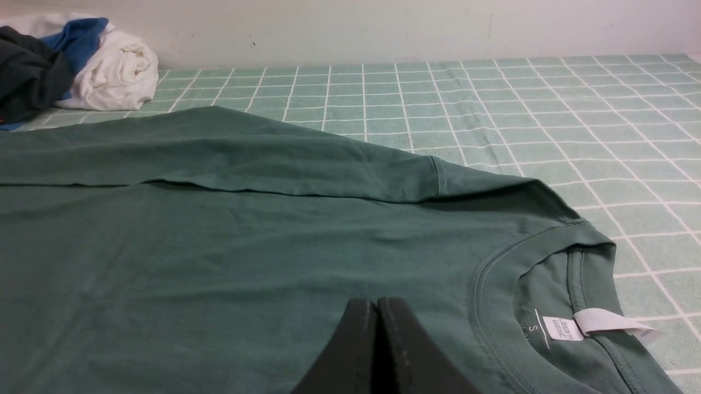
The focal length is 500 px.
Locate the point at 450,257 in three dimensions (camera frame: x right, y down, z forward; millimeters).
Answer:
(68, 39, 375)

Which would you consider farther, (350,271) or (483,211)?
(483,211)

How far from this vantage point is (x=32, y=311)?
0.339m

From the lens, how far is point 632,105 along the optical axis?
604 mm

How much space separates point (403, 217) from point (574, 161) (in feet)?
0.651

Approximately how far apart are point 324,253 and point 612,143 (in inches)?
13.43

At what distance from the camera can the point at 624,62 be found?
0.736 meters

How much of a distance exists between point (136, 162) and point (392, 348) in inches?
18.34

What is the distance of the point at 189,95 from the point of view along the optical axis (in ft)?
2.211

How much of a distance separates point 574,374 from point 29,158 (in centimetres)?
52.4

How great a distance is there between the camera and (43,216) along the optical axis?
42.6 centimetres

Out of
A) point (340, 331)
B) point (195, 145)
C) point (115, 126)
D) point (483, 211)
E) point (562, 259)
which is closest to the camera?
point (340, 331)

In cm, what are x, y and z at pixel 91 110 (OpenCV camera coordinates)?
(-33.6, -11.9, 62.2)

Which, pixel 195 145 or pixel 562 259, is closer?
pixel 562 259

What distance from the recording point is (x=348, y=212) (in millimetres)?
430

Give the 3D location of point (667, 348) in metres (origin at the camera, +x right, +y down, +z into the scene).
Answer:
(0.185, 0.086, 0.301)

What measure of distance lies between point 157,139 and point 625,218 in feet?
1.467

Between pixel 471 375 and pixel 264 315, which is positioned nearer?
pixel 471 375

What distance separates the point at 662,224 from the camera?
40.4cm

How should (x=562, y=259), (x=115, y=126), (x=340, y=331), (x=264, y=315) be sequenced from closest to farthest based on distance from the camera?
(x=340, y=331) → (x=264, y=315) → (x=562, y=259) → (x=115, y=126)

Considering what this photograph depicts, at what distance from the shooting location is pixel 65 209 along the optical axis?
1.427 ft

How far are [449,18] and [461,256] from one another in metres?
0.474

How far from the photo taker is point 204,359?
0.303 m
